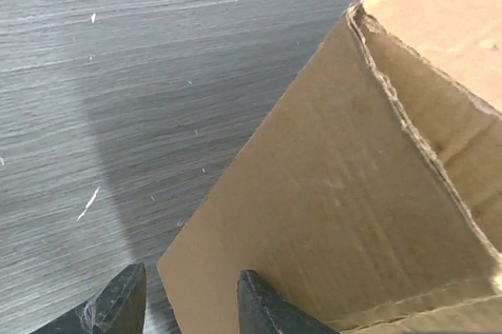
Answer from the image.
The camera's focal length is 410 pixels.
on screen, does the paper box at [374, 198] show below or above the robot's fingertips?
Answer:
above
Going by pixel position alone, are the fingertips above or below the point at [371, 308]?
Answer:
above
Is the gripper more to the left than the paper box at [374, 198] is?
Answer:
yes
